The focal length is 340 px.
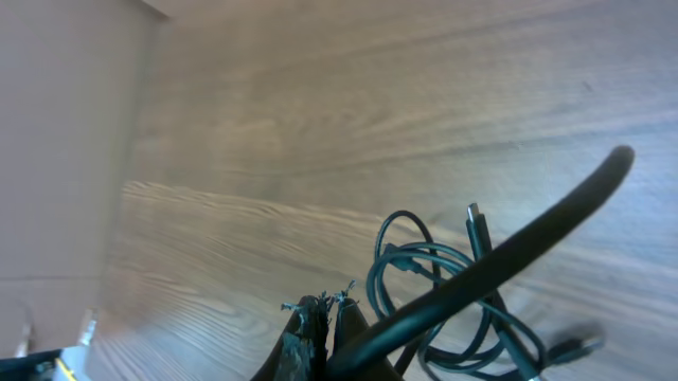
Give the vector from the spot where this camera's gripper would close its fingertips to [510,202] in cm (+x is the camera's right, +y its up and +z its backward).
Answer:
(15.8, 2.2, -21.4)

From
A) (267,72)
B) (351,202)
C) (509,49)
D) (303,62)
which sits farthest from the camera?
(267,72)

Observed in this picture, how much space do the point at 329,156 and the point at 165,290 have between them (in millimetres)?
409

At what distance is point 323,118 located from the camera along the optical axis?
1.501 ft

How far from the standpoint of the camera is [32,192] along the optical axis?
66.4 centimetres

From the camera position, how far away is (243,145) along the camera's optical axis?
1.802 ft

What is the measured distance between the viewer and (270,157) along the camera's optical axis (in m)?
0.51

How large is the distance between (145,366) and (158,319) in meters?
0.09

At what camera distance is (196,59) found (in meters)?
0.69

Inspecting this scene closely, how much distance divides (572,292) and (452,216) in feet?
0.37

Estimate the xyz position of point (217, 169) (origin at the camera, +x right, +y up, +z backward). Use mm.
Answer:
(-199, 32, -579)

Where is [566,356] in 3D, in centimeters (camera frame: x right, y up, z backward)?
(18.1, -13.1, -26.7)

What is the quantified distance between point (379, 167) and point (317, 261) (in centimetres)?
13.9

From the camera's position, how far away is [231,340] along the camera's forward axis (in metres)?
0.49

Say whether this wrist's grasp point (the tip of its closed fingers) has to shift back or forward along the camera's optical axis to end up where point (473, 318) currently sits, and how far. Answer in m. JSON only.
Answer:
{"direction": "forward", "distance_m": 0.216}

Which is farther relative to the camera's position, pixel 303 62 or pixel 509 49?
pixel 303 62

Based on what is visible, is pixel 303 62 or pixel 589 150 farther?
pixel 303 62

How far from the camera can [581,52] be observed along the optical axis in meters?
0.30

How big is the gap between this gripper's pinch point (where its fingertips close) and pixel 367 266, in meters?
0.30

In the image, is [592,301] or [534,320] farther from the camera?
[534,320]

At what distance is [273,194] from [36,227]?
539 millimetres

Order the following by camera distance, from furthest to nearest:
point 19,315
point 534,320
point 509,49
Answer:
point 19,315 > point 509,49 > point 534,320

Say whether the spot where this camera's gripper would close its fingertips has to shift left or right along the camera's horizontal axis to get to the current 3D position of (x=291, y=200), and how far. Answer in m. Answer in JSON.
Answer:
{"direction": "left", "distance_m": 0.059}

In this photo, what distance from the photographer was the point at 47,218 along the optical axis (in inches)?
26.93

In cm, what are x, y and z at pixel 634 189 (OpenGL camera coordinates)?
(22.8, -0.1, -26.0)

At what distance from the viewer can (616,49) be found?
0.28m

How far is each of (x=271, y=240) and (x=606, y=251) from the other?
368 millimetres
